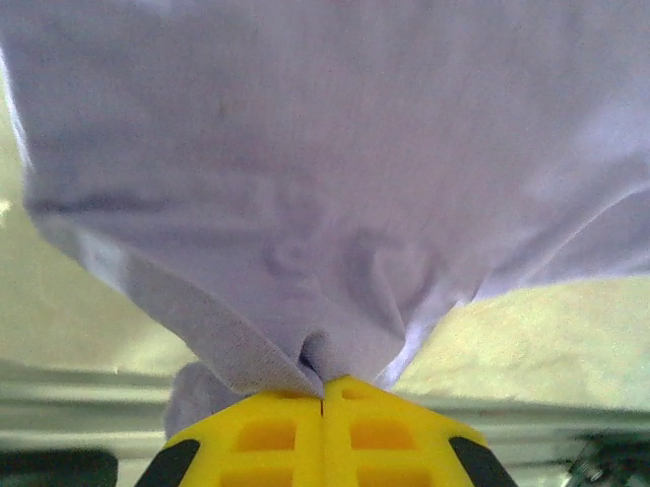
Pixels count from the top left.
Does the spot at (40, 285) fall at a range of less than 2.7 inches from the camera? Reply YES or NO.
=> NO
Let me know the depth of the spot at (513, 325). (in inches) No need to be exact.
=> 10 inches
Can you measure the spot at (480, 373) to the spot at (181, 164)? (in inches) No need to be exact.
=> 9 inches
